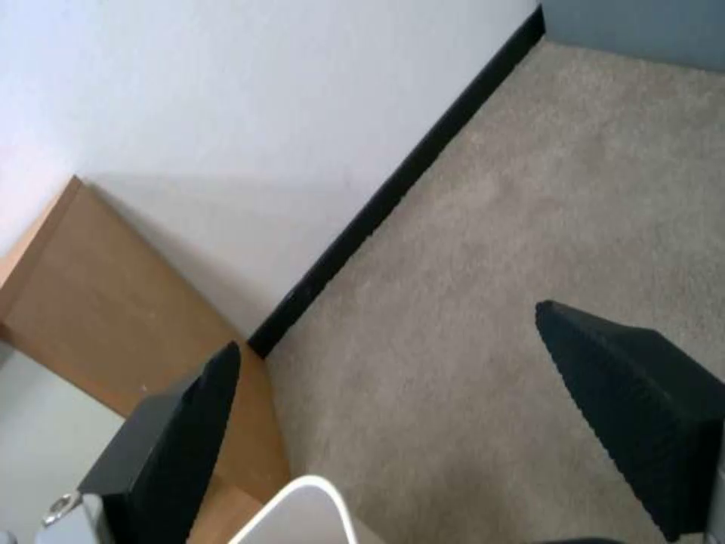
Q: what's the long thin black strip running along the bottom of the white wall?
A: a baseboard
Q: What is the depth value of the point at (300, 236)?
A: 79.8 centimetres.
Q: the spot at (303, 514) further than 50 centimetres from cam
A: No.
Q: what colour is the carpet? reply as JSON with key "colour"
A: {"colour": "beige"}
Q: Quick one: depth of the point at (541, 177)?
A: 65.0 centimetres.
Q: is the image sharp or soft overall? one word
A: soft
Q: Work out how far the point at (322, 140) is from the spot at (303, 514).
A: 55.8 centimetres.
